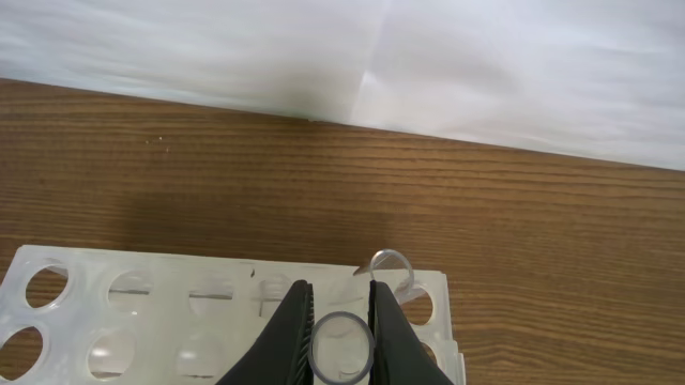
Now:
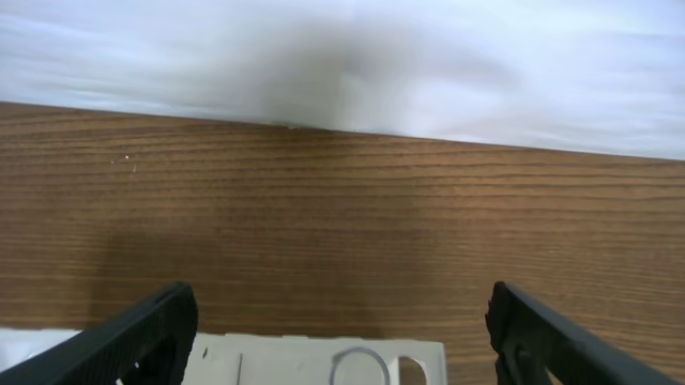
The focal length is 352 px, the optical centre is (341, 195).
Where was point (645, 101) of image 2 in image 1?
[618, 109]
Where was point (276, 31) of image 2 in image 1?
[311, 31]
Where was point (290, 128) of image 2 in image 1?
[309, 121]
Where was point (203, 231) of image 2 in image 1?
[231, 207]
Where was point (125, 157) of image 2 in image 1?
[159, 138]
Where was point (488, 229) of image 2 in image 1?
[484, 216]
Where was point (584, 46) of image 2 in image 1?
[569, 58]
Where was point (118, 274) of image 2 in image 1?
[152, 241]
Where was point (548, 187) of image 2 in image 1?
[536, 183]
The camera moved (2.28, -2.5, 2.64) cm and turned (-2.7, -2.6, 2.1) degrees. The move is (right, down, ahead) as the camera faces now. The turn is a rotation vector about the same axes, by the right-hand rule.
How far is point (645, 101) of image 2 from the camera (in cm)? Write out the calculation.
In image 1: (618, 109)
Lens distortion: small
Without the rotation = (618, 109) rotated by (2.7, 2.6, -2.1) degrees = (645, 77)
Disparity in y = 77 - 101 = -24 px
Pixels from centre = 77 - 195 = -118 px
Depth = (focal length * move down - pixels from centre * move ahead) / disparity = (352 * (-2.5) - (-118) * 2.64) / (-24) = (-880 - (-311.52)) / (-24) = -568.48 / (-24) = 23.7 cm
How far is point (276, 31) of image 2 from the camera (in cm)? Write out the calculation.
In image 1: (311, 31)
Lens distortion: small
Without the rotation = (311, 31) rotated by (2.7, 2.6, -2.1) degrees = (320, 12)
Disparity in x = 320 - 276 = 44 px
Pixels from centre = 320 - 341 = -21 px
Depth = (focal length * move right - pixels from centre * move ahead) / disparity = (352 * 2.28 - (-21) * 2.64) / 44 = (802.56 - (-55.44)) / 44 = 858 / 44 = 19.5 cm
